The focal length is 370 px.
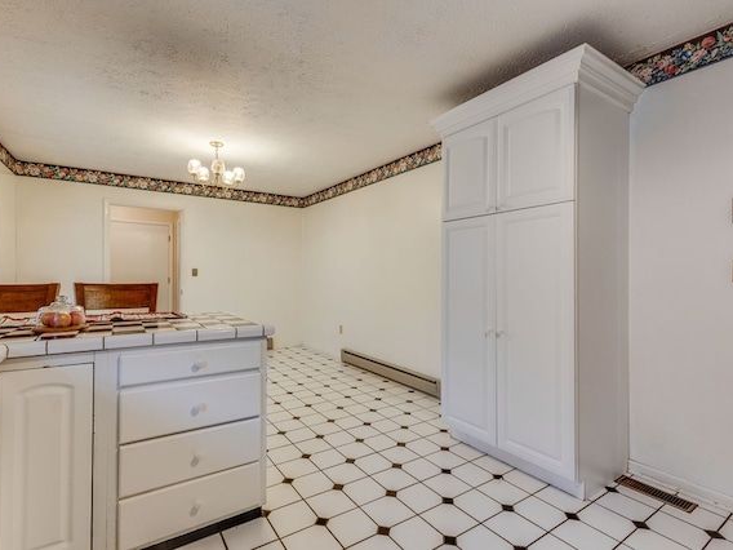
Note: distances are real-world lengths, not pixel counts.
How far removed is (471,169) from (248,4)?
4.99 ft

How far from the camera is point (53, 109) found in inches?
102

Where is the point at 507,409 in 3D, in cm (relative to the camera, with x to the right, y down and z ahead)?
(82, 79, 220)

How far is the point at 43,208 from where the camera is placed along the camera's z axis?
386cm

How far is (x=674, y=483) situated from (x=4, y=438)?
2.97 metres

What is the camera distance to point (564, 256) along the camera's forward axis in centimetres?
194

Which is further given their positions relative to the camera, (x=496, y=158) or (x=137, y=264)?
(x=137, y=264)

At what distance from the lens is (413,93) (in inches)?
97.3

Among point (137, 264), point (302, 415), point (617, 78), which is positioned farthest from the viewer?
point (137, 264)

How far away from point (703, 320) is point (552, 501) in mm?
1194

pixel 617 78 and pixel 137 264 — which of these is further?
pixel 137 264

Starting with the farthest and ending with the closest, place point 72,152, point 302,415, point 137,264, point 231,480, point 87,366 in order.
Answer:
1. point 137,264
2. point 72,152
3. point 302,415
4. point 231,480
5. point 87,366

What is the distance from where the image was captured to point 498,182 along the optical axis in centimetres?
224

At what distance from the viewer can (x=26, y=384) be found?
3.99ft

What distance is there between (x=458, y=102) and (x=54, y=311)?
2617 mm

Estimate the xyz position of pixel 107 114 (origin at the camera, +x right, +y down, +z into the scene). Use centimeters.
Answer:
(-192, -119, 268)

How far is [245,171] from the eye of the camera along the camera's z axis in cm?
420

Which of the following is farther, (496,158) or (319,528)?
(496,158)

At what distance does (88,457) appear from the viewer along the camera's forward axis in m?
1.32

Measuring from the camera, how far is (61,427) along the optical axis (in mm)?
1276

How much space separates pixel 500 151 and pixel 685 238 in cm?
105

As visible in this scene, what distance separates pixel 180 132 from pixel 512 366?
10.1 feet

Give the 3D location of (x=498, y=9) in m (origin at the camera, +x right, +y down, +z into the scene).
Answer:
(0.59, -1.20, 1.70)
